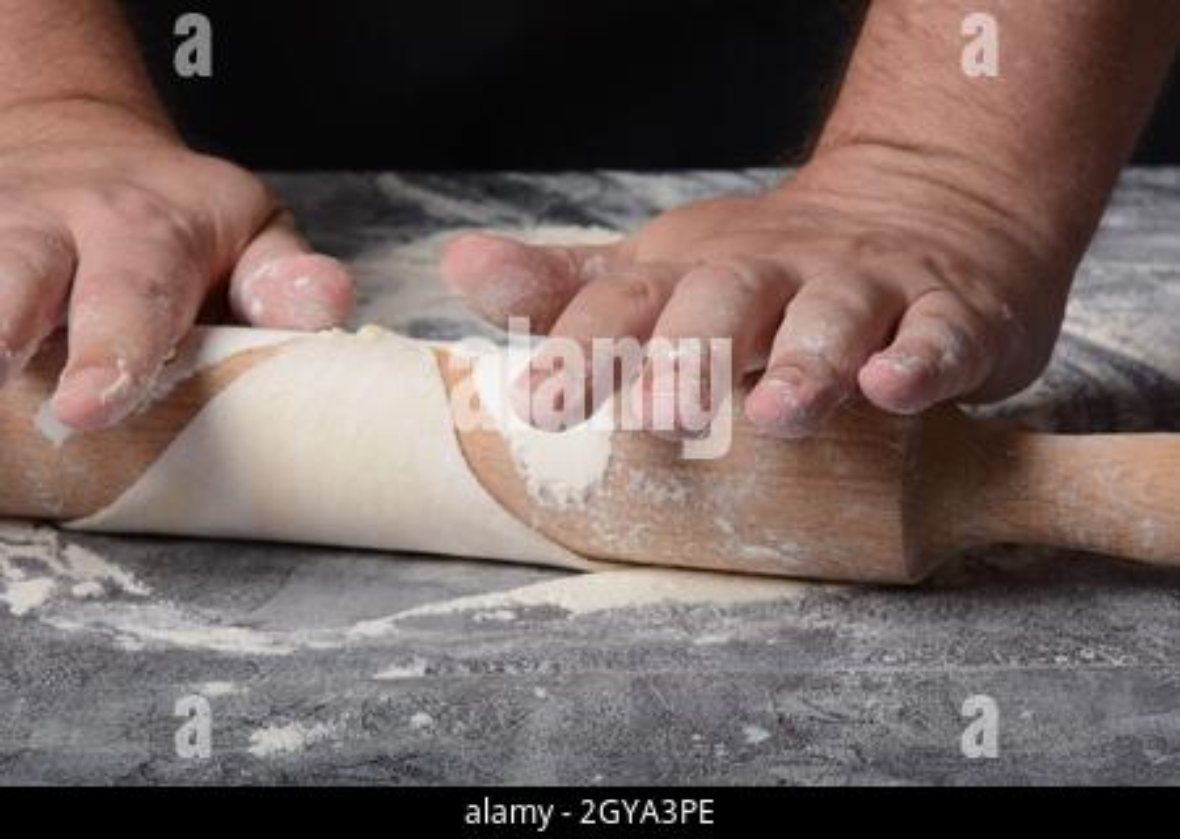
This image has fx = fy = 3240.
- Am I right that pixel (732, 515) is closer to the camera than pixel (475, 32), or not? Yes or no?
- yes
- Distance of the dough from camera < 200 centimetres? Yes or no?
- yes
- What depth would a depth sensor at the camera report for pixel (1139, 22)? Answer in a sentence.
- From the viewpoint of this photo, pixel (1139, 22) is 103.3 centimetres away.
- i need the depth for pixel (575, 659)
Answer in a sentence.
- Looking through the camera, pixel (575, 659) is about 89.9 centimetres away.
